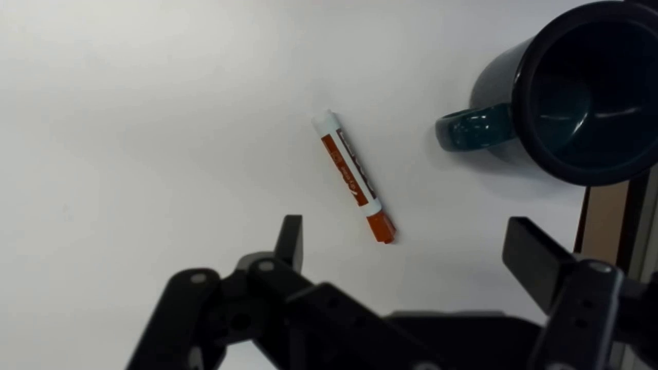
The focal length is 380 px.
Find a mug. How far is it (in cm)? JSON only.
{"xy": [565, 93], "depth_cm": 28.7}
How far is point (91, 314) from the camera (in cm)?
35.2
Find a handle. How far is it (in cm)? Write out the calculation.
Position in the image: (474, 129)
Edges: (470, 108), (478, 148)
Size in the image = √((478 - 470)² + (148 - 108)²) = 41 px
True size ≈ 2.6 cm
Distance = focal length · true size / size in the image = 380 · 2.6 / 41 = 24.1 cm
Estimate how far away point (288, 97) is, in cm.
31.3
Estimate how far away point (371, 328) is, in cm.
8.2
